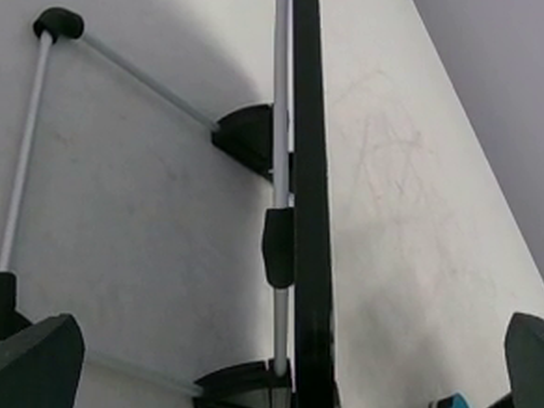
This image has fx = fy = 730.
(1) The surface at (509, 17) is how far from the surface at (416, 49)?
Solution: 5.4 inches
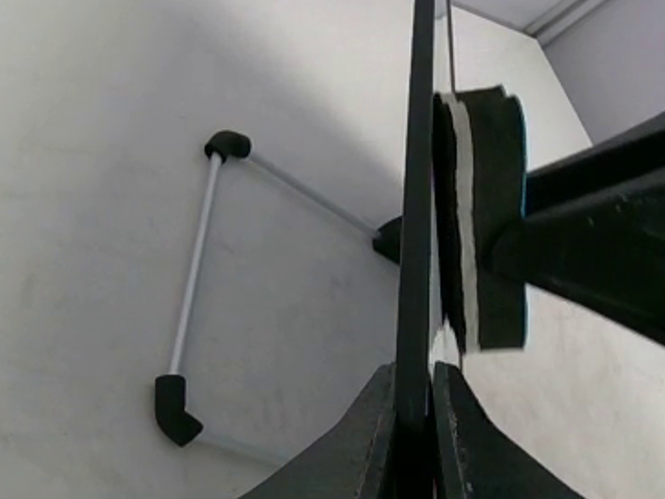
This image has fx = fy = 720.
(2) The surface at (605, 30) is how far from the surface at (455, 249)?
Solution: 30.6 inches
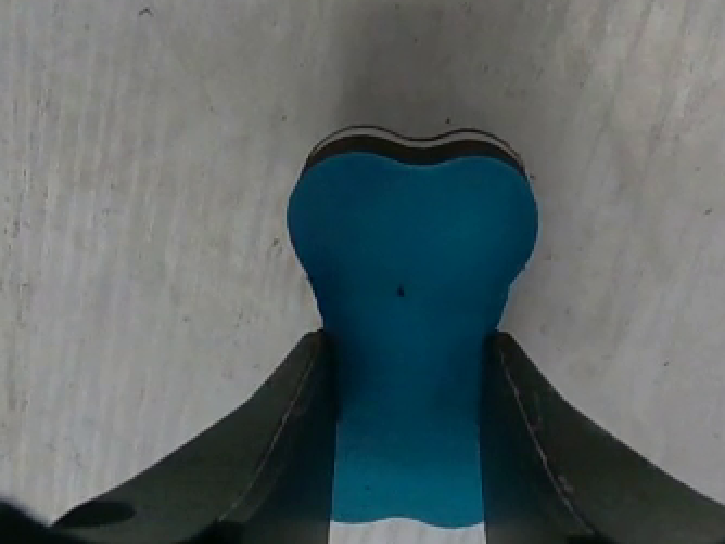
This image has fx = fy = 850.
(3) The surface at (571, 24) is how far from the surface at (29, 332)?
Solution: 5.1 inches
